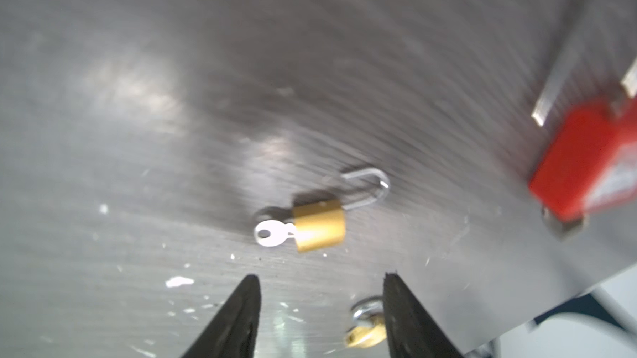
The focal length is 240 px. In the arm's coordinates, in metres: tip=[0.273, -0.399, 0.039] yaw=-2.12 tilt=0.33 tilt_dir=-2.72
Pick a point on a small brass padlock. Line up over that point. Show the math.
Small brass padlock: at (316, 227)
Going straight down, the gripper lands at: (304, 239)
Error right in the image ≈ 0.004 m
Error up in the image ≈ 0.019 m
Image right, in the arm's axes = (cos(yaw), sin(yaw)) = (cos(-2.12), sin(-2.12)) = (-0.522, -0.853)
Image up, in the arm's axes = (-sin(yaw), cos(yaw)) = (0.853, -0.522)
Move = error right × image right + error up × image up = 0.004 × (-0.522, -0.853) + 0.019 × (0.853, -0.522) = (0.014, -0.013) m
Goal = tip + move = (0.273, -0.399) + (0.014, -0.013) = (0.287, -0.412) m
Distance to move = √(0.014² + (-0.013)²) = 0.019 m
Already lined up (within 0.02 m)? 0.019 < 0.02, so yes
